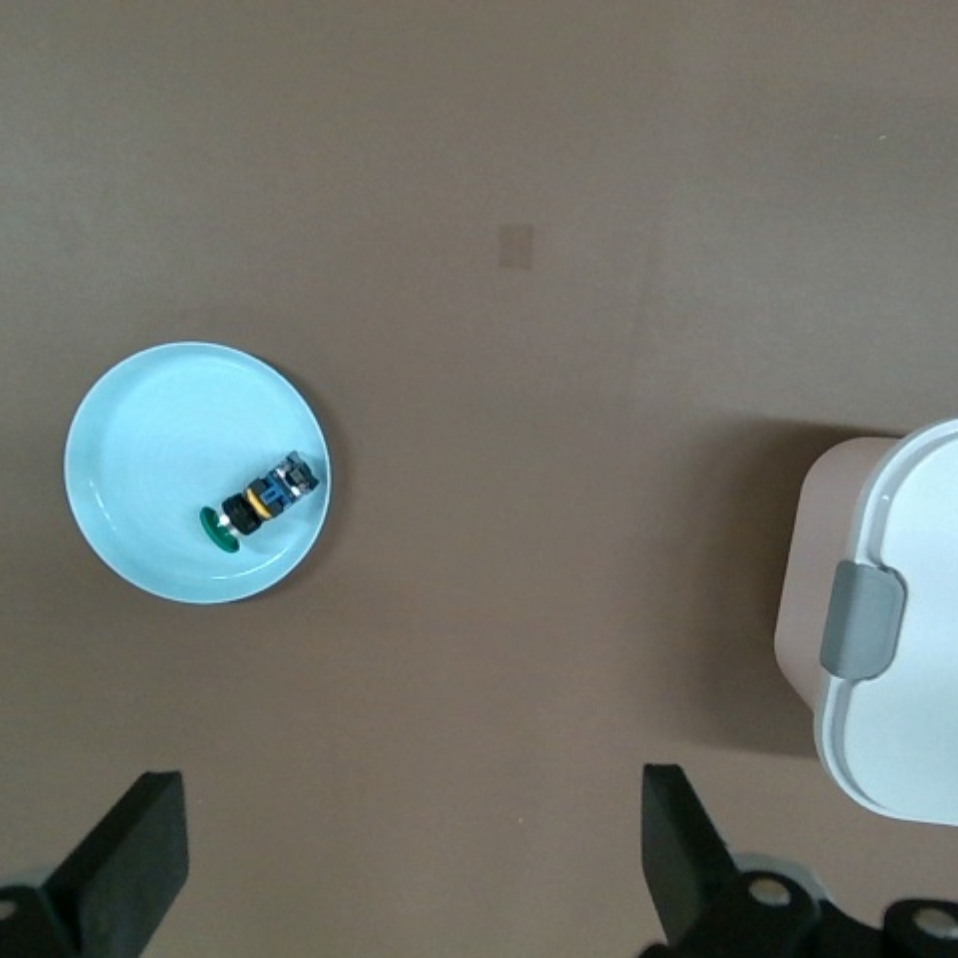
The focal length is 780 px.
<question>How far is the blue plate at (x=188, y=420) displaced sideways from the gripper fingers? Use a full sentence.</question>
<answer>The left/right displacement of the blue plate at (x=188, y=420) relative to the tool tip is 188 mm to the left.</answer>
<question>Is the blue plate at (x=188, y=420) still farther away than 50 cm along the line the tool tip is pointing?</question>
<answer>No.</answer>
